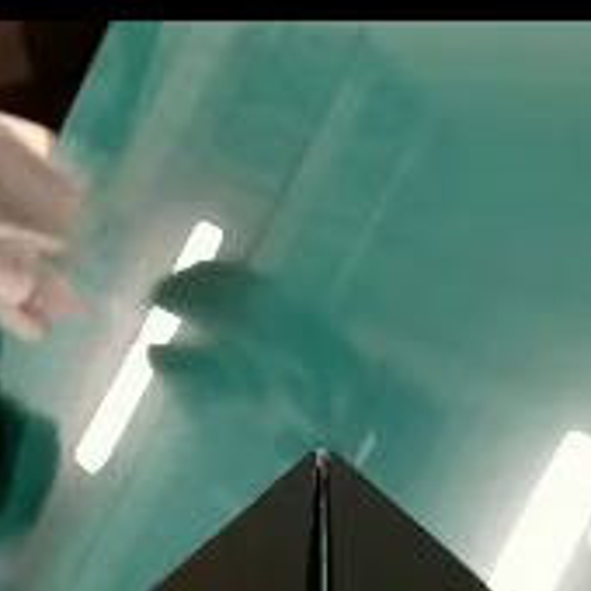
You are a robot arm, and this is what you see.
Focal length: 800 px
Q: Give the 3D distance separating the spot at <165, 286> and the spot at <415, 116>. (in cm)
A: 26.6 cm
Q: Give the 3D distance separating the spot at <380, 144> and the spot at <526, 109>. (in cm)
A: 11.4 cm
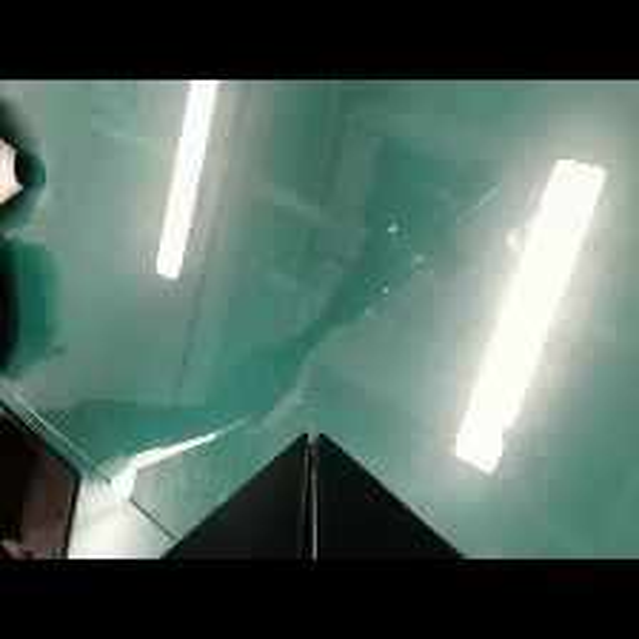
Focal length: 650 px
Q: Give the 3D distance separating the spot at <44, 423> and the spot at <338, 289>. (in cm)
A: 41.3 cm
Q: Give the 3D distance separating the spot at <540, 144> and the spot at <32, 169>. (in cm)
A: 49.7 cm
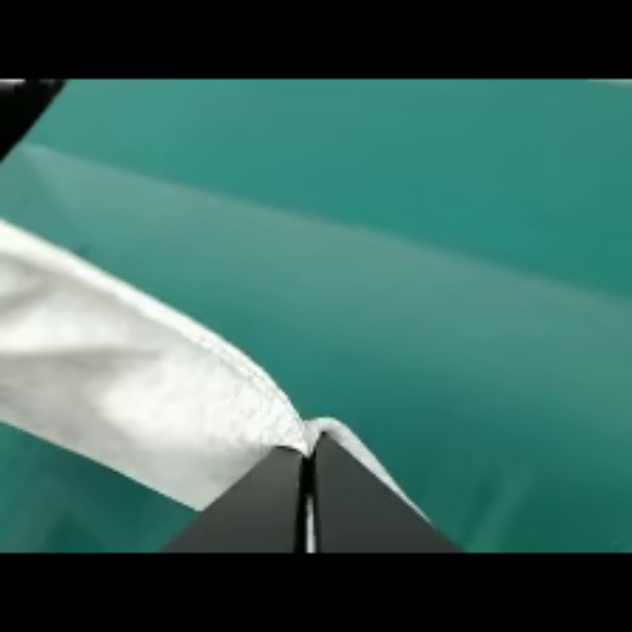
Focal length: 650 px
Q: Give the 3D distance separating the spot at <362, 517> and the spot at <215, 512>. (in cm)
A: 2.6 cm
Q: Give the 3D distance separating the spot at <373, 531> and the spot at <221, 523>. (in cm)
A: 2.6 cm
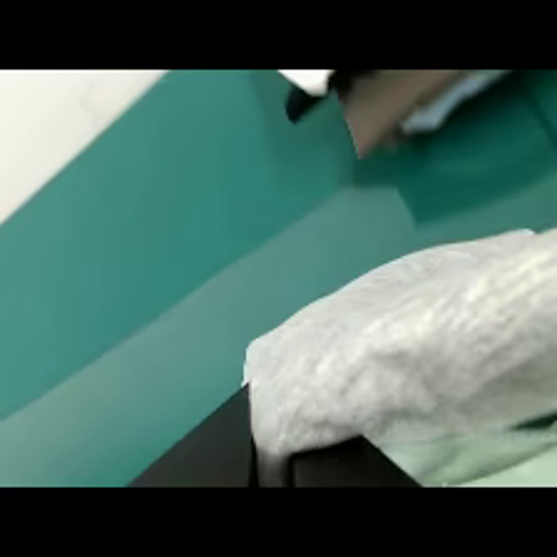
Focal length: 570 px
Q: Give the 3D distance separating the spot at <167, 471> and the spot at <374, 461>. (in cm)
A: 4.0 cm
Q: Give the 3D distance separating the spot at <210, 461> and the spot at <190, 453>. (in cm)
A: 0.6 cm
